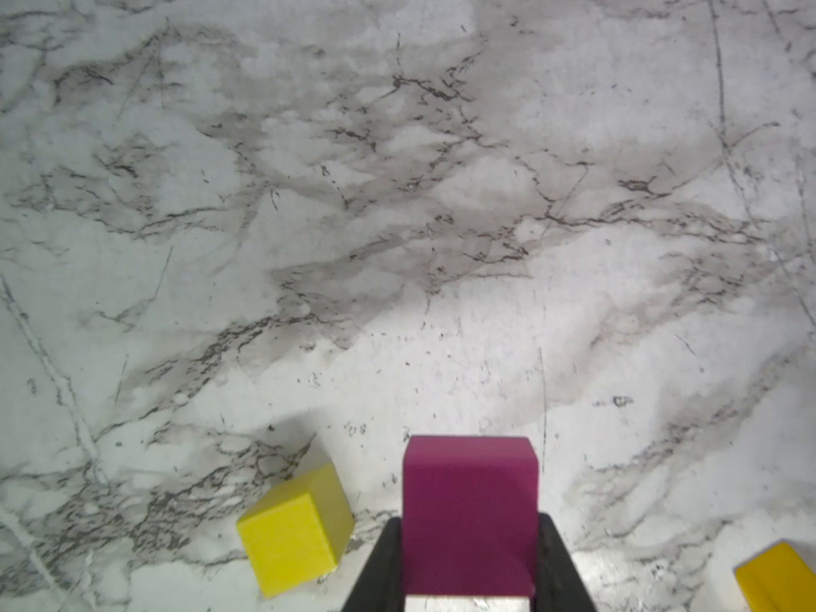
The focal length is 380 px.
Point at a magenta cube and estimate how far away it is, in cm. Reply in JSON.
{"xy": [468, 477], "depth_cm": 8.3}
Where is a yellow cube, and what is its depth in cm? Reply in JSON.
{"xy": [296, 527], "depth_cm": 14.5}
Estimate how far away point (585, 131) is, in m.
0.17
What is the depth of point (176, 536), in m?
0.17
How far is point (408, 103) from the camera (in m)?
0.17
